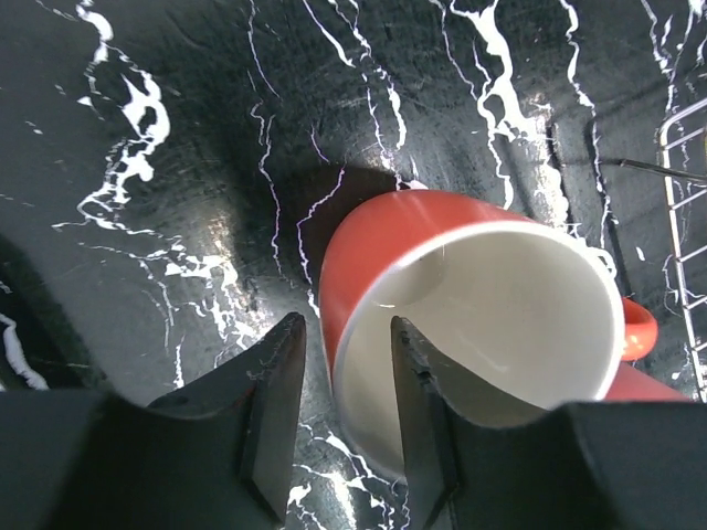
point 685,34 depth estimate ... 20.6 cm
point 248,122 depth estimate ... 18.2 cm
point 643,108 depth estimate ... 21.4 cm
